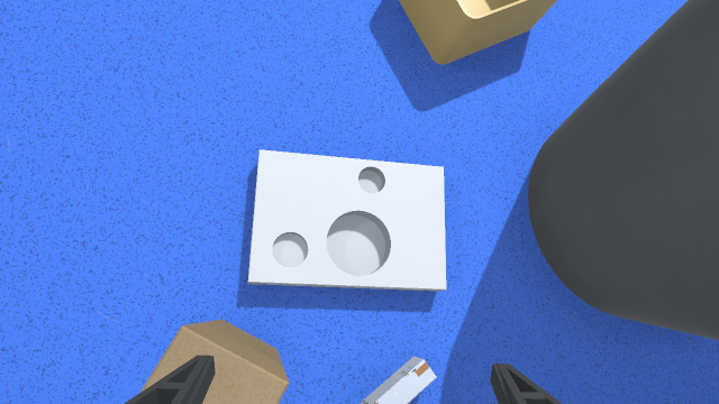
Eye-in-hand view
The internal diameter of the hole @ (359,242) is 0.046 meters.
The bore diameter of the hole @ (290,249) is 0.024 meters.
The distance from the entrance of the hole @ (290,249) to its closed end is 0.006 meters.
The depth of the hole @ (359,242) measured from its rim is 0.015 meters.
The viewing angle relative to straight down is 18°.
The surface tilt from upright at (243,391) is 90°.
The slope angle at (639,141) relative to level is 82°.
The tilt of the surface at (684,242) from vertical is 8°.
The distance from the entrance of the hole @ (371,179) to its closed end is 0.009 meters.
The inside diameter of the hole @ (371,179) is 0.020 meters.
